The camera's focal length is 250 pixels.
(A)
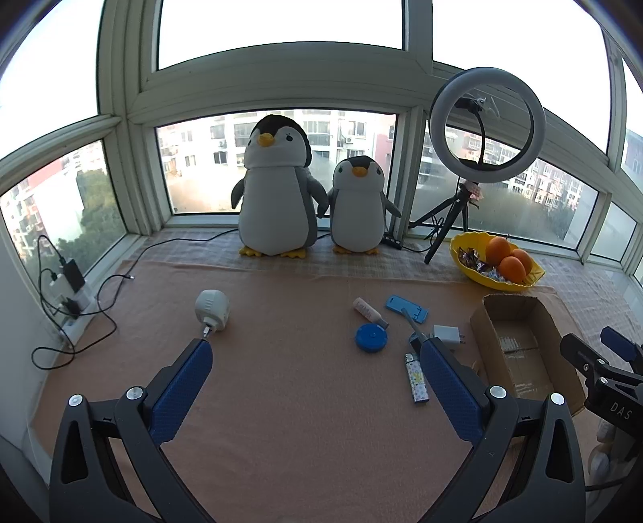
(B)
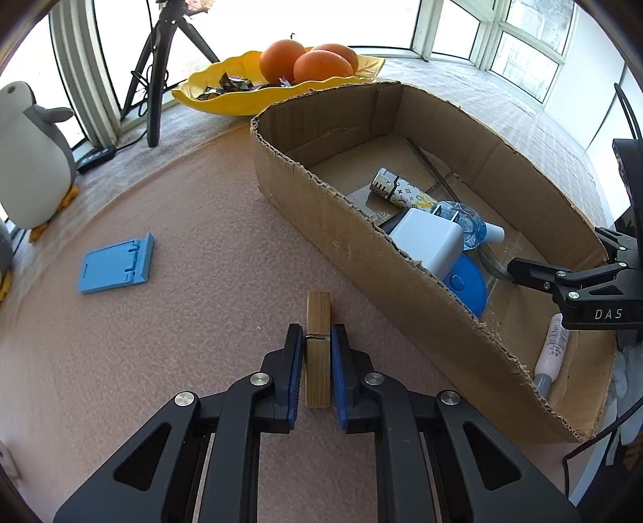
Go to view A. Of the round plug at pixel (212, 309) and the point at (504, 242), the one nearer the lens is the round plug at pixel (212, 309).
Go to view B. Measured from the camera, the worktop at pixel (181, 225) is 15.8 cm away.
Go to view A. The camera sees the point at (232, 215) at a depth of 65.5 cm.
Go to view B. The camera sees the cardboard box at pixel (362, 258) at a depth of 10.4 cm.
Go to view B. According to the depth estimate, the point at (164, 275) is 13.9 cm from the camera.
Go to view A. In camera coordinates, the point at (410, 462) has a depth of 21.3 cm.
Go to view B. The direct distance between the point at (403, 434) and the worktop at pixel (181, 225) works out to 17.7 cm.
